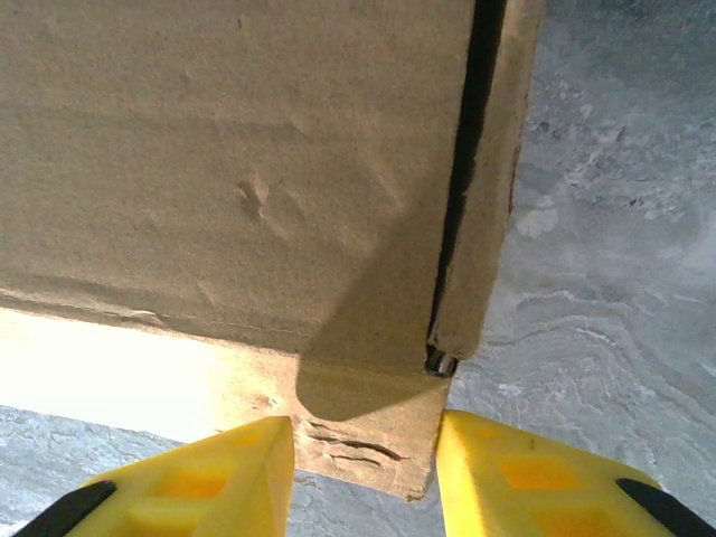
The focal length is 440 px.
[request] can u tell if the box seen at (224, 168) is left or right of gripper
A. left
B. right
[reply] A. left
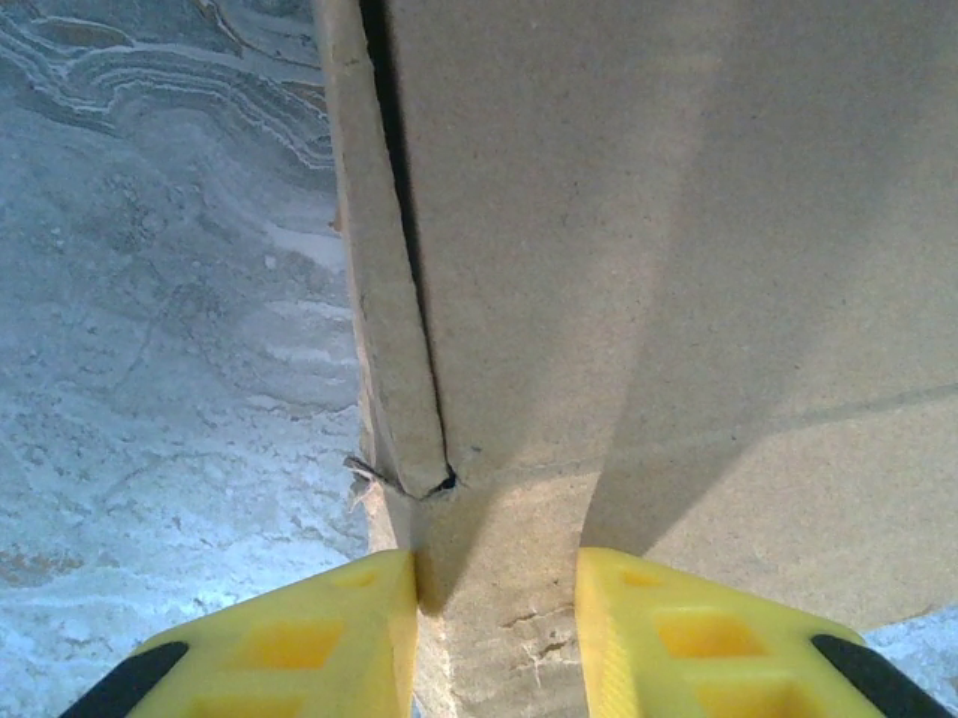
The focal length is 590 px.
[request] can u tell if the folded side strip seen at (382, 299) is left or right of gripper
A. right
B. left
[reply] B. left
